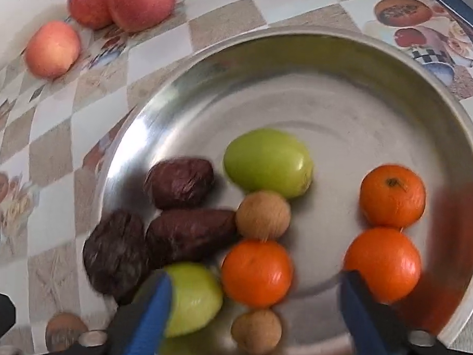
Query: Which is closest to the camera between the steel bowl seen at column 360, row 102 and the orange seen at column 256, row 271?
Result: The orange
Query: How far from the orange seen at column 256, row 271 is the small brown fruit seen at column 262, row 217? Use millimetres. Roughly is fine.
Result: Approximately 27 millimeters
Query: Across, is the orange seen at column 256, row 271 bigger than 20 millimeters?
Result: Yes
